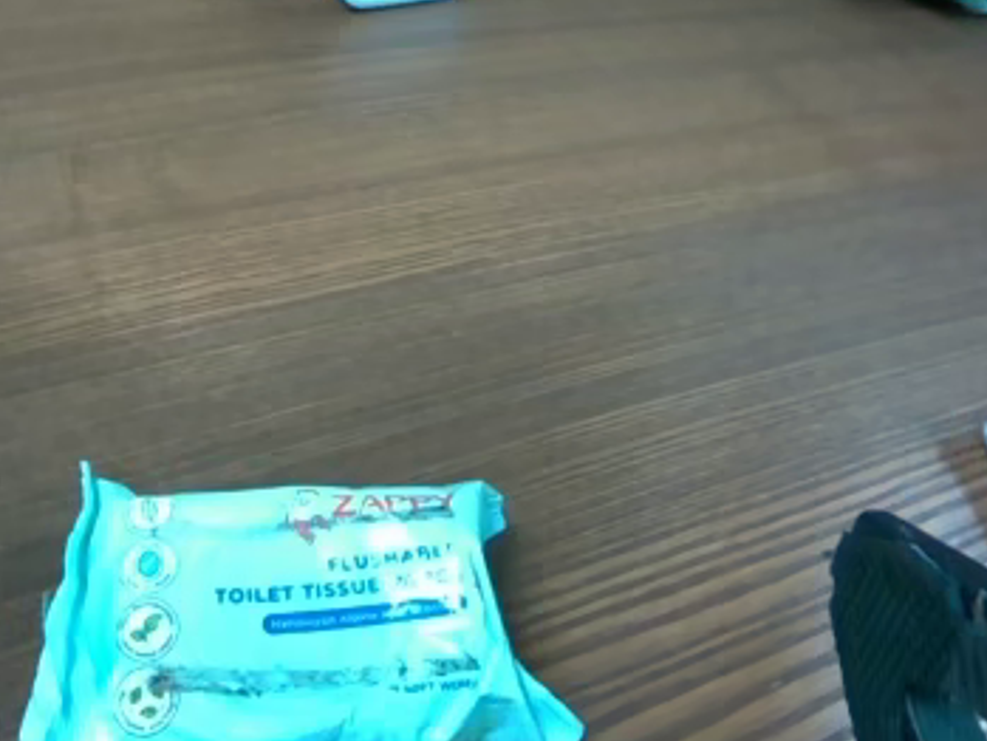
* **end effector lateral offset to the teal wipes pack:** Left 0.8 in
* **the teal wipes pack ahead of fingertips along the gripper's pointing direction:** 3.4 in
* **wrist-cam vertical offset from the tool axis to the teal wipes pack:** Down 4.1 in
